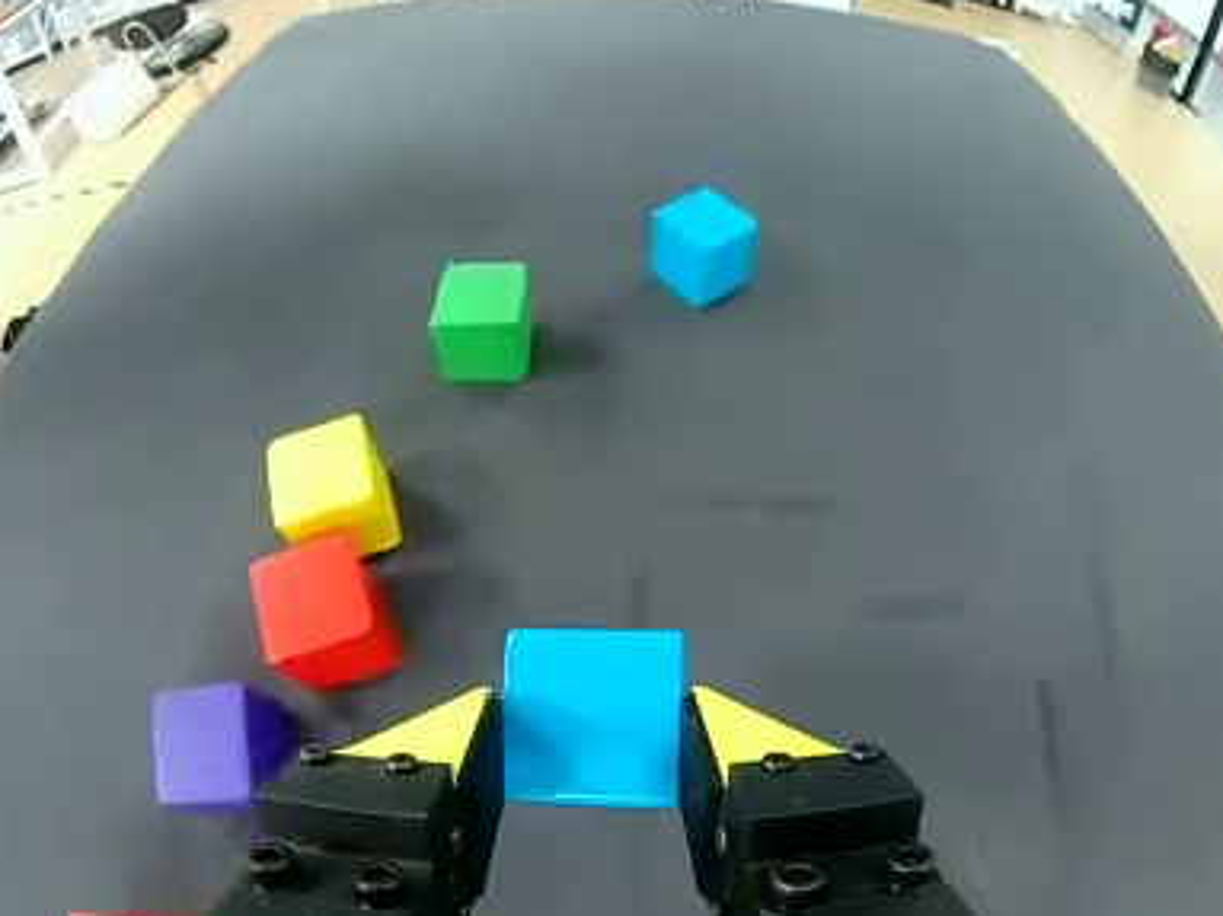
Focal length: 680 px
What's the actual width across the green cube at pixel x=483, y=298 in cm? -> 3.3
